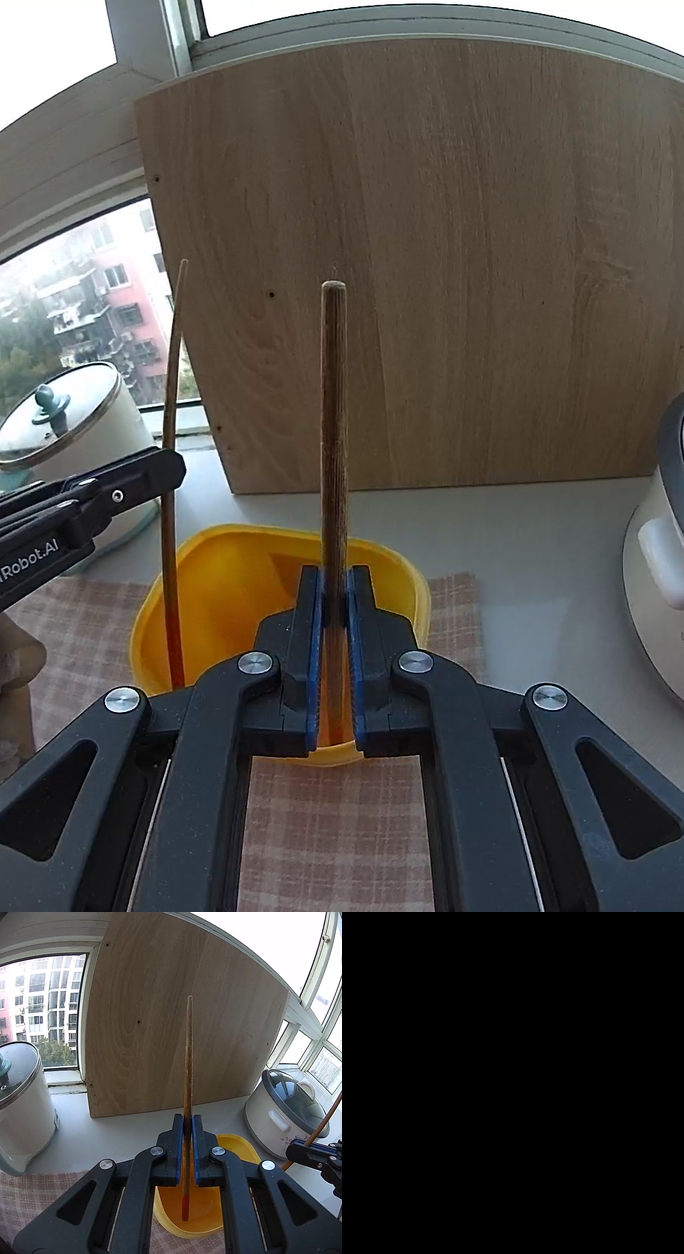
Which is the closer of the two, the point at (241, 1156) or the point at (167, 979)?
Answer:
The point at (241, 1156) sits closer.
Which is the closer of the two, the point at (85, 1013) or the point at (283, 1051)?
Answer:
The point at (85, 1013) sits closer.
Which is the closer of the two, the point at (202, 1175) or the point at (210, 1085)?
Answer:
The point at (202, 1175) sits closer.
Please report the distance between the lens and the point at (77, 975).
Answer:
Depth: 242 millimeters.
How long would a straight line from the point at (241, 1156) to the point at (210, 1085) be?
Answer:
~251 millimeters
